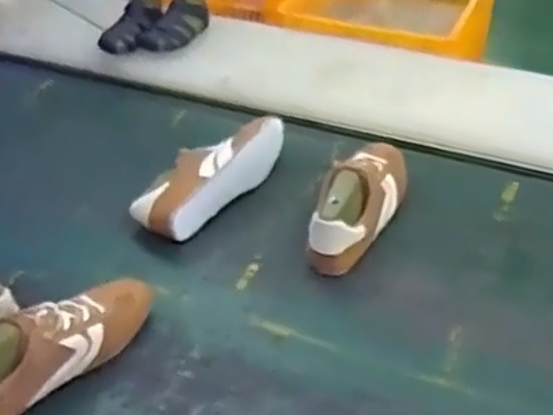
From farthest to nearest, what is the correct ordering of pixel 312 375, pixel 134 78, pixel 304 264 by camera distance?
pixel 134 78 > pixel 304 264 > pixel 312 375

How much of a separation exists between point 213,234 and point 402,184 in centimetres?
27.2

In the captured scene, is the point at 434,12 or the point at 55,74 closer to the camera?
the point at 55,74

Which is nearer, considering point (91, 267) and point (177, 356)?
point (177, 356)

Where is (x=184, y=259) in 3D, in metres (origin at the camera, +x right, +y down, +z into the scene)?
(-0.120, 0.067, 1.005)

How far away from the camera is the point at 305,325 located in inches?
34.73

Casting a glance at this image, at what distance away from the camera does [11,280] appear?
96.6 centimetres

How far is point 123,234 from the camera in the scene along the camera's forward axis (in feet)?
3.446

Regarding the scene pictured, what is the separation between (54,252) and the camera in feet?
3.429

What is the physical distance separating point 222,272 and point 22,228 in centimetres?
32.3

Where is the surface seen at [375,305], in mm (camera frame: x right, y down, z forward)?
(118, 117, 930)

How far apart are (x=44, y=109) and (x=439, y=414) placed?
827 mm

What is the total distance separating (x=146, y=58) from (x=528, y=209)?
0.695 metres

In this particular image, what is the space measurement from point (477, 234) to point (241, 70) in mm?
496

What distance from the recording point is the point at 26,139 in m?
1.229

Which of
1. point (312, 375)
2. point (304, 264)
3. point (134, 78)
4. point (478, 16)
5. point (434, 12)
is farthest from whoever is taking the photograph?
point (434, 12)

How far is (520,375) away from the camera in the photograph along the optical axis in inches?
34.02

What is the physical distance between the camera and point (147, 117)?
1.253m

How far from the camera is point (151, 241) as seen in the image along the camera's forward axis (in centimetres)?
103.4

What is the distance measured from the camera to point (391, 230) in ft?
3.396

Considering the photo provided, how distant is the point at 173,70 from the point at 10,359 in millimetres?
704

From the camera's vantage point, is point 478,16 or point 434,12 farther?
point 434,12

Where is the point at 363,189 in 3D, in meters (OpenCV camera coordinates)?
(0.111, -0.023, 0.991)
